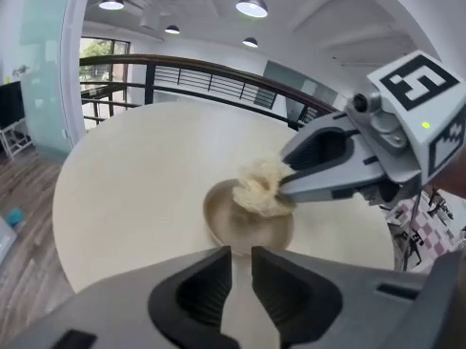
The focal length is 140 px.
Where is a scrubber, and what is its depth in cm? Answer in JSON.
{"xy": [262, 190], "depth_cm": 13.3}
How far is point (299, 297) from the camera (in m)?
0.060
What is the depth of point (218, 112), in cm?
63.9
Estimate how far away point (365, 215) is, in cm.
32.1
